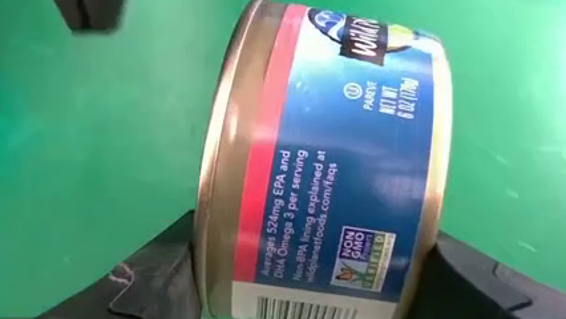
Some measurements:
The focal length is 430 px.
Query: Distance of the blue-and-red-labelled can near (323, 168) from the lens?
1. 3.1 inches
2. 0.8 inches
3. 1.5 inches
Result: 1. 3.1 inches
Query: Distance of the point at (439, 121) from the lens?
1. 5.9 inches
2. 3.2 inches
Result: 2. 3.2 inches
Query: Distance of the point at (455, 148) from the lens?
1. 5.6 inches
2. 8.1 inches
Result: 2. 8.1 inches
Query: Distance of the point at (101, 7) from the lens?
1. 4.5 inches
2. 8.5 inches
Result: 1. 4.5 inches
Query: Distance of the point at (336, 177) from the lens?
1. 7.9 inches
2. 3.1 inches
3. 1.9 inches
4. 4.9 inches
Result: 2. 3.1 inches
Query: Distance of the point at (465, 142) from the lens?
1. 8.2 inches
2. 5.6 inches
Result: 1. 8.2 inches
